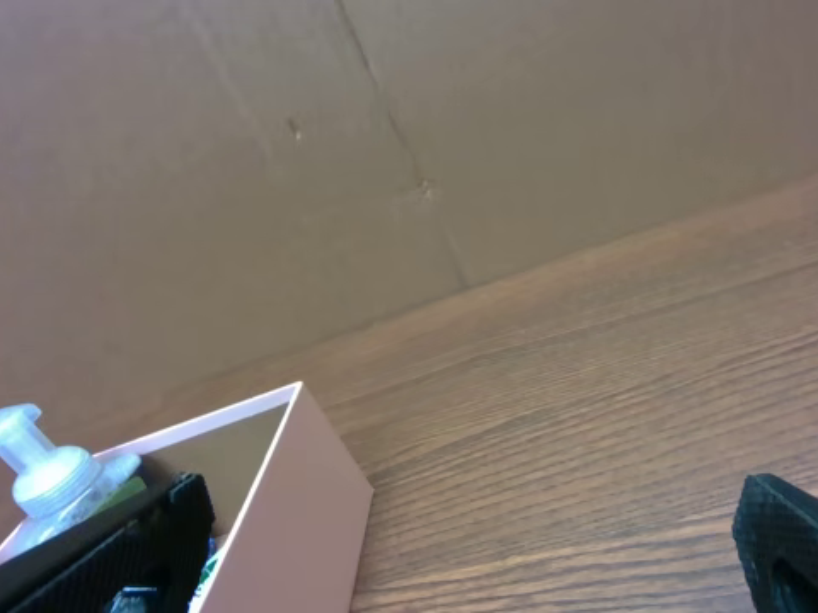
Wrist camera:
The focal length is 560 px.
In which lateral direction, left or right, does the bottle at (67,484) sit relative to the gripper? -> left
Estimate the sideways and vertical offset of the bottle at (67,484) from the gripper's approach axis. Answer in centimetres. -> 24.0 left / 16.3 down
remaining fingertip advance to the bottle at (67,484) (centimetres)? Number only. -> 18.0
